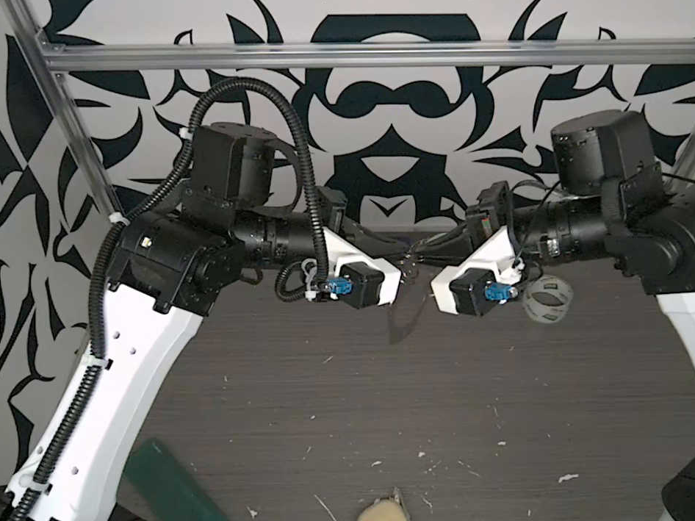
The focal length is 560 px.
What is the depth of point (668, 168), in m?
1.154
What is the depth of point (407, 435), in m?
0.931
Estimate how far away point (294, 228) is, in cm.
50.7
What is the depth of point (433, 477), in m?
0.891
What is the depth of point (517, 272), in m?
0.521
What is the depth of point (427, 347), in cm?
105.1
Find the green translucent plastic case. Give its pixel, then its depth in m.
(178, 497), 0.853 m
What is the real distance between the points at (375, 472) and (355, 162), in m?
0.607
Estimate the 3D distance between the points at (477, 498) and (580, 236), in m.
0.546
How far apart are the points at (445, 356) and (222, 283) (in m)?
0.662
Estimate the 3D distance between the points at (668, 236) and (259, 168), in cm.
31.9
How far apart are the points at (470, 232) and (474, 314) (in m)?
0.091
